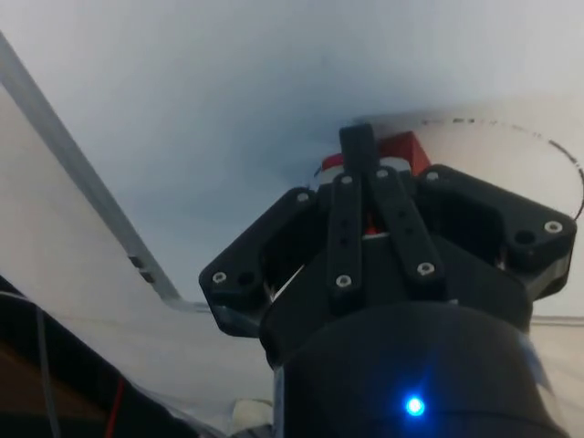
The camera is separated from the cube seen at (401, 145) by 10.2 inches.
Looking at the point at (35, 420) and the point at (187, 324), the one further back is the point at (35, 420).
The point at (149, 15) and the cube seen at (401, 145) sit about 4.9 inches from each other.
